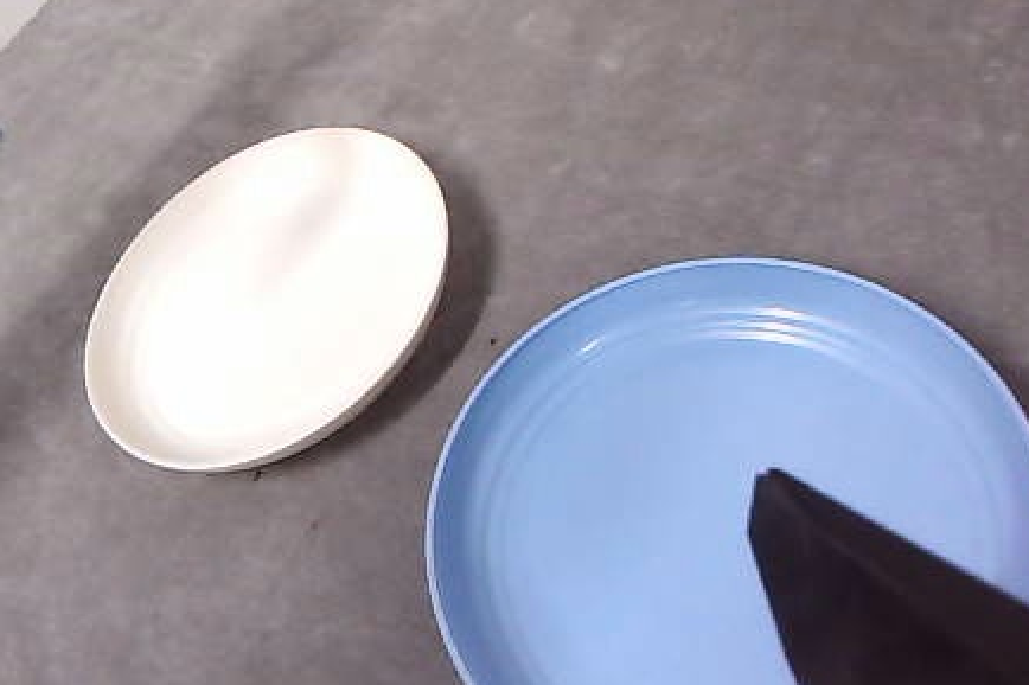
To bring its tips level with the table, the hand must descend 26.7 centimeters.
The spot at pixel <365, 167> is 1.6 centimeters above the table.
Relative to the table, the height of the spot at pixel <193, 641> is 0.0 centimeters.
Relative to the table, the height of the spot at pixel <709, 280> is 2.1 centimeters.
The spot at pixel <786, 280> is 2.1 centimeters above the table.
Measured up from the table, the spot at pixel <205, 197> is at 1.7 centimeters.
